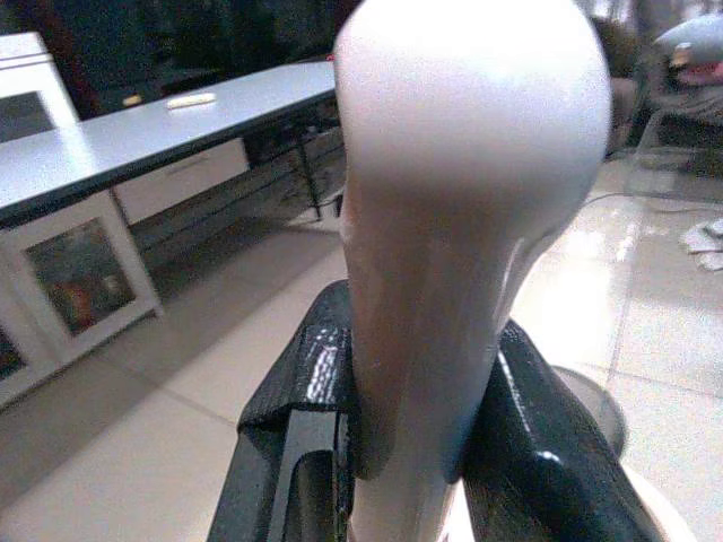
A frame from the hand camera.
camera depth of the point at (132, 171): 785 millimeters
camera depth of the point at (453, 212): 61 millimeters
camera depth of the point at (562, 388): 68 millimeters
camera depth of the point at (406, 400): 61 millimeters
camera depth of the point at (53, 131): 1202 millimeters
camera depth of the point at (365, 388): 64 millimeters
